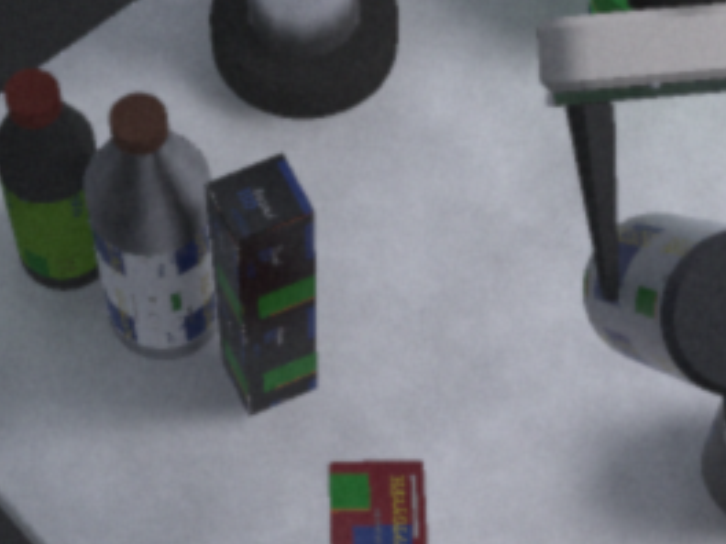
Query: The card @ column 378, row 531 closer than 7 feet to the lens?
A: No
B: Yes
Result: B
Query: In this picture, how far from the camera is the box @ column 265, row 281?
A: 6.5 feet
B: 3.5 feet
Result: B
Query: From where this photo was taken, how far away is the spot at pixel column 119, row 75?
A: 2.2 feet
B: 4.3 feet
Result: B
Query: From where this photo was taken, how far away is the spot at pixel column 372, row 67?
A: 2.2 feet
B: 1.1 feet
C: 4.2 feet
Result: C
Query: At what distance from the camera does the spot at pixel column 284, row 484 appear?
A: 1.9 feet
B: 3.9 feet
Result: B
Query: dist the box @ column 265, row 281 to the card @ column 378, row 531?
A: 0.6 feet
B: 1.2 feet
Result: A
